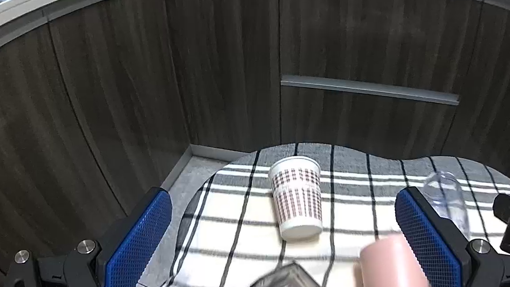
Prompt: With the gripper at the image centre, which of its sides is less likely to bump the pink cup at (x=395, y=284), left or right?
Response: left

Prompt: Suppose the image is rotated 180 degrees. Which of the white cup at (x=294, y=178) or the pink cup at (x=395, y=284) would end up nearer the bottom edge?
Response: the white cup

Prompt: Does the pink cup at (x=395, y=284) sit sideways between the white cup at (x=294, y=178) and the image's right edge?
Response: yes

